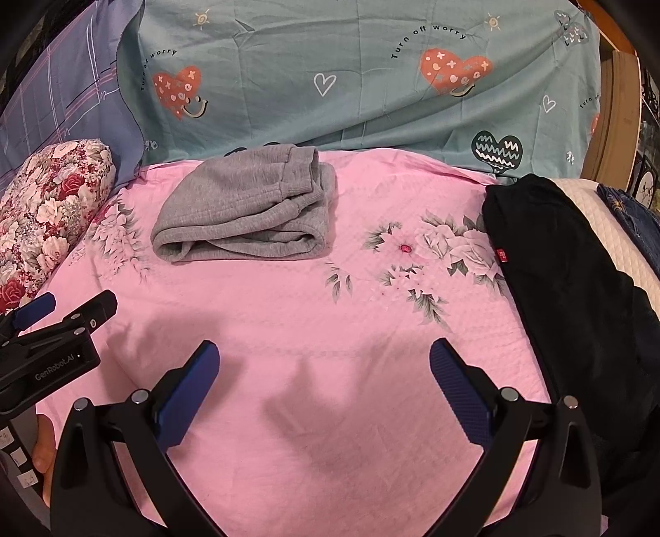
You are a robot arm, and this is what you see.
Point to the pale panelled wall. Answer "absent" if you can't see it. absent
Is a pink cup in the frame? No.
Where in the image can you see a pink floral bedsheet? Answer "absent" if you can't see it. (313, 314)
